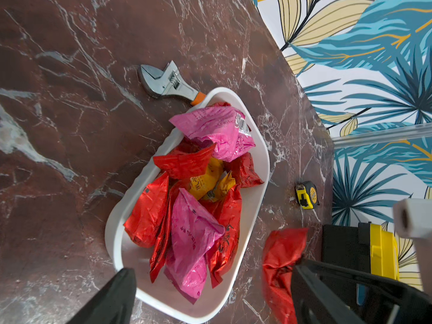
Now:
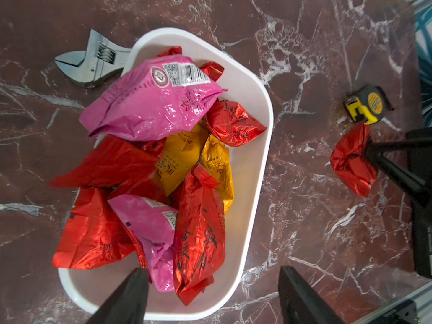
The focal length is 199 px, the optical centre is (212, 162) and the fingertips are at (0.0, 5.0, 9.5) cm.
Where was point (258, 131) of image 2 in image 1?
[259, 182]
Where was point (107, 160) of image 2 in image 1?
[197, 158]
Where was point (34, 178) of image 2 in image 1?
[82, 146]
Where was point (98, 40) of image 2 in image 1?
[174, 69]
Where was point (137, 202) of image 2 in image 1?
[193, 198]
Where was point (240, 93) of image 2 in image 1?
[253, 152]
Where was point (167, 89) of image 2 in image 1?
[236, 130]
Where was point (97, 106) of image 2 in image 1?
[189, 118]
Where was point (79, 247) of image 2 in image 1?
[143, 219]
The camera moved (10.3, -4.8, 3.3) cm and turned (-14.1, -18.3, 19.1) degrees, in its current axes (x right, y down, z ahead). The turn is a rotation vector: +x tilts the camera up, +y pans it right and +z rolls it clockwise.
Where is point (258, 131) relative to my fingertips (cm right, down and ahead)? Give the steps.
Match in image 1: (259, 182)
Lens distortion: small
With the camera's turn undone = (259, 182) rotated by (14.1, 18.3, -19.1) degrees = (331, 101)
Disparity in x = 331 − 258 = 73 px
Pixels from centre = 331 − 212 = 119 px
Depth = (focal length × move right − pixels from centre × move ahead) / disparity = (199 × 10.3 − 119 × 3.3) / 73 = (2049.7 − 392.7) / 73 = 1657 / 73 = 22.7 cm
Right of the camera = (x − centre x) × depth / focal length = (258 − 212) × 22.7 / 199 = 5.2 cm
Down from the camera = (y − centre y) × depth / focal length = (131 − 162) × 22.7 / 199 = -3.5 cm
From the fingertips = (right, down, depth) − fingertips = (5.2, -3.5, 22.7) − (0.0, 5.0, 9.5) = (5.2, -8.5, 13.2) cm
Between the fingers? no
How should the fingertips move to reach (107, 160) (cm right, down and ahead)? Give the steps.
Match in image 1: (197, 158)
Lens distortion: small
With the camera's turn undone = (197, 158) rotated by (14.1, 18.3, -19.1) degrees = (252, 102)
Disparity in x = 252 − 107 = 145 px
Pixels from centre = 252 − 212 = 40 px
Depth = (focal length × move right − pixels from centre × move ahead) / disparity = (199 × 10.3 − 40 × 3.3) / 145 = (2049.7 − 132) / 145 = 1917.7 / 145 = 13.2 cm
Right of the camera = (x − centre x) × depth / focal length = (107 − 212) × 13.2 / 199 = -7.0 cm
Down from the camera = (y − centre y) × depth / focal length = (160 − 162) × 13.2 / 199 = -0.1 cm
From the fingertips = (right, down, depth) − fingertips = (-7.0, -0.1, 13.2) − (0.0, 5.0, 9.5) = (-7.0, -5.1, 3.7) cm
Between the fingers? no
